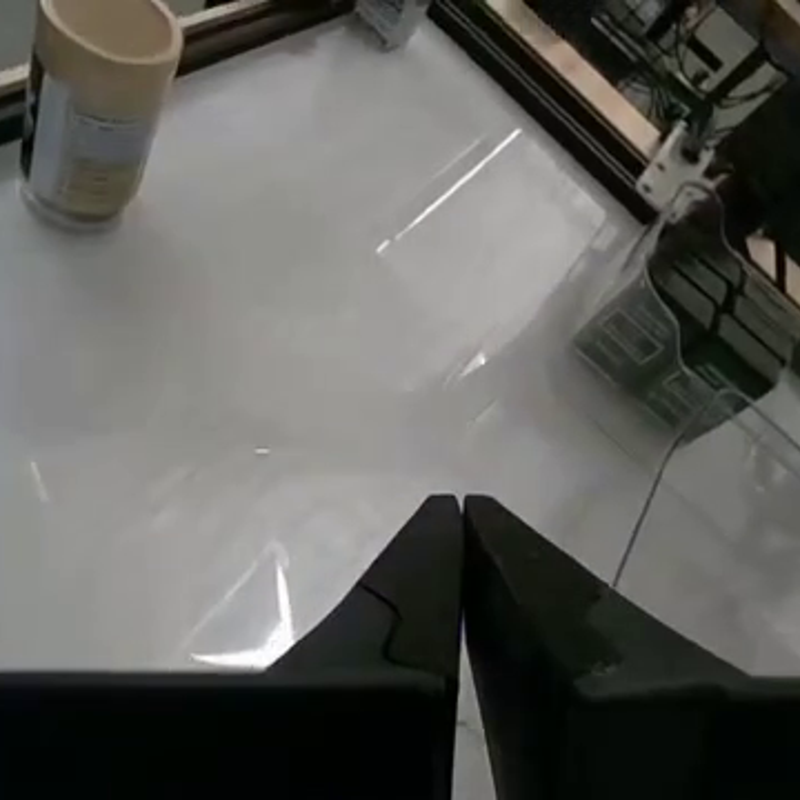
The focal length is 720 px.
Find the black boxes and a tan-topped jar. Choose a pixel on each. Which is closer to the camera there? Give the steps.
Black boxes: pixel (712, 323), depth ≈ 47.3 cm
Tan-topped jar: pixel (101, 107), depth ≈ 31.1 cm
Compare the depths: 31.1 < 47.3
Answer: tan-topped jar
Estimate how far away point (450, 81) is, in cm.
62.6
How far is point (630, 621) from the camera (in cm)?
6.6
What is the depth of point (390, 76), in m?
0.587
